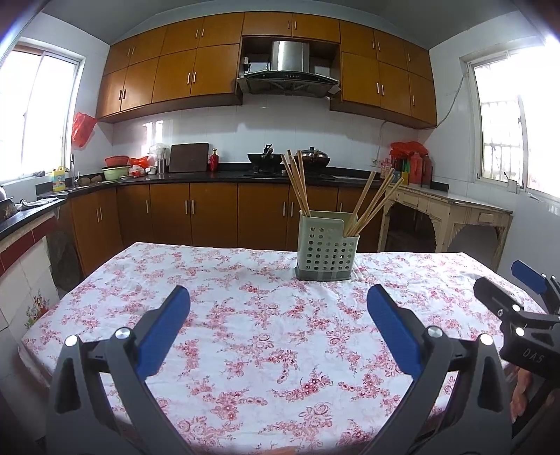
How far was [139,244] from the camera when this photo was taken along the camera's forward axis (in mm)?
572

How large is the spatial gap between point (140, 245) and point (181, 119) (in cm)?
185.5

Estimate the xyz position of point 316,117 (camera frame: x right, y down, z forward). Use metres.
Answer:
(0.371, -1.112, 1.923)

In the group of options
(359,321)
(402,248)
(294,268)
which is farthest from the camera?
(402,248)

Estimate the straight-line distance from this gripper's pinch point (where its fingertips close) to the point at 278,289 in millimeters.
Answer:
300

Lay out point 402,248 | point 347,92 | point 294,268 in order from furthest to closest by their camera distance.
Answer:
point 347,92 → point 402,248 → point 294,268

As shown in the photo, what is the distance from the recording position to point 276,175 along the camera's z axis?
1.652 m

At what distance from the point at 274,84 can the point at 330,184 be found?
101.3 centimetres

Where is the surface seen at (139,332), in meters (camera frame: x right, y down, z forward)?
(-0.058, 0.044, 0.068)

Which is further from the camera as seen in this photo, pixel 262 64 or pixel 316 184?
pixel 262 64

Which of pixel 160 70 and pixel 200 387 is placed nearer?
pixel 200 387

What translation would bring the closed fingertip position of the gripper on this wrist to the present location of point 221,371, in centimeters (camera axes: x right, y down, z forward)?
(-7.3, 14.5, 9.0)

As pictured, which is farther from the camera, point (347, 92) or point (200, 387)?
point (347, 92)

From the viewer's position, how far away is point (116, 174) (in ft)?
5.506

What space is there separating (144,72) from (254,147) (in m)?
1.432

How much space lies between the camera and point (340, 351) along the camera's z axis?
0.856 feet

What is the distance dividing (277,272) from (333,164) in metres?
1.822

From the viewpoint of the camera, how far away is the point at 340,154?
2.032 metres

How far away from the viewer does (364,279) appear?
469mm

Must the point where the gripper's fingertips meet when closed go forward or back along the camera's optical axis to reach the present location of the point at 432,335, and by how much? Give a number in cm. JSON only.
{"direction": "back", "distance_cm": 6.8}

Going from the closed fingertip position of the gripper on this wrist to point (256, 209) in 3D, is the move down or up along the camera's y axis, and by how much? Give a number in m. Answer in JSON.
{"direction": "up", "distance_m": 0.173}

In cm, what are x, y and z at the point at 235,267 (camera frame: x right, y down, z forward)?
(-10.4, 9.3, 49.7)

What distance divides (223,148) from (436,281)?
6.688 feet

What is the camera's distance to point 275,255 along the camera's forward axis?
57.5 cm

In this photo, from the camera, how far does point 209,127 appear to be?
1.911 meters

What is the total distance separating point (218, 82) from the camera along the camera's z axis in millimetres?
1459

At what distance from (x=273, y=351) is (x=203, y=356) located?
0.097 meters
